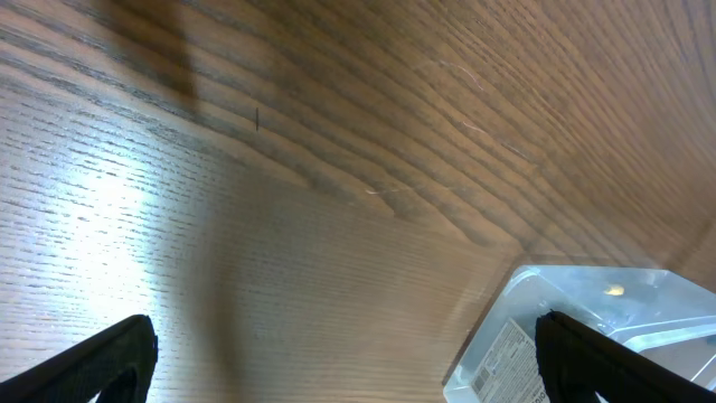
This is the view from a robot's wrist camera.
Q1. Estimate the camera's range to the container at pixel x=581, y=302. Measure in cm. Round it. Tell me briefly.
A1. The camera is 41 cm from the container at pixel x=581, y=302.

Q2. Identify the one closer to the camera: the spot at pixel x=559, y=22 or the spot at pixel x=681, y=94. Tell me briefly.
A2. The spot at pixel x=559, y=22, it seems.

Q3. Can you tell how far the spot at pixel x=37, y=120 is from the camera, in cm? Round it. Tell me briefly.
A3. The spot at pixel x=37, y=120 sits about 13 cm away.

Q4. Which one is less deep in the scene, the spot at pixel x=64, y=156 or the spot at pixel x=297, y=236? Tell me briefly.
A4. The spot at pixel x=64, y=156 is nearer the lens.

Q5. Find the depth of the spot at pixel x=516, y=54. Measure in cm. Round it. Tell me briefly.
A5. 21 cm, roughly.

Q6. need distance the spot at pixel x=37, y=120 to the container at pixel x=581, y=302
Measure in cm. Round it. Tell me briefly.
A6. Estimated: 48 cm.

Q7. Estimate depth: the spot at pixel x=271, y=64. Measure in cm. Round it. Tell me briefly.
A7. It's 16 cm away.

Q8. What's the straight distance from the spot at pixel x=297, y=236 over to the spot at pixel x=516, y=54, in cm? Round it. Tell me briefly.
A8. Close to 17 cm.

